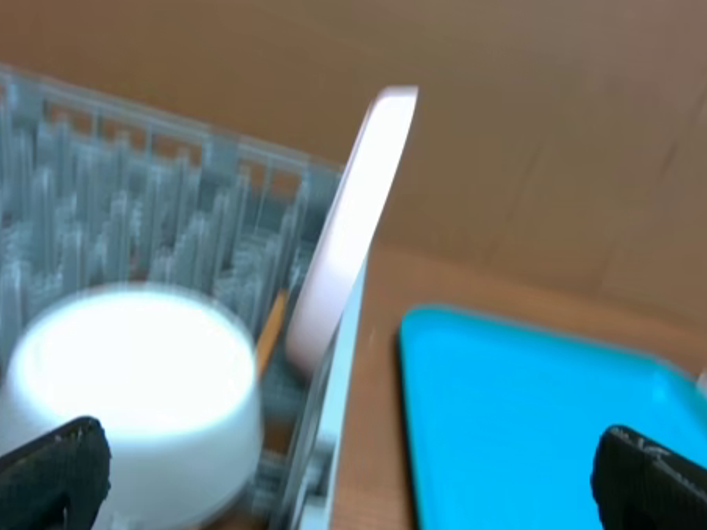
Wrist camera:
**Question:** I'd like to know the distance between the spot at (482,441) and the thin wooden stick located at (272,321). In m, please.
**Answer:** about 0.173 m

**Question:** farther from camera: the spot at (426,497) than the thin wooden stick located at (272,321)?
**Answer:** no

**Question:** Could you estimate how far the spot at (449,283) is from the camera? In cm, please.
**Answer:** about 57.1 cm

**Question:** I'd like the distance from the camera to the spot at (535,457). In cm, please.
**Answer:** about 36.0 cm

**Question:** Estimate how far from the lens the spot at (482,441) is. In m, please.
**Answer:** about 0.360 m

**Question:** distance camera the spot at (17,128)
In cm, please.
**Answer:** about 46.7 cm

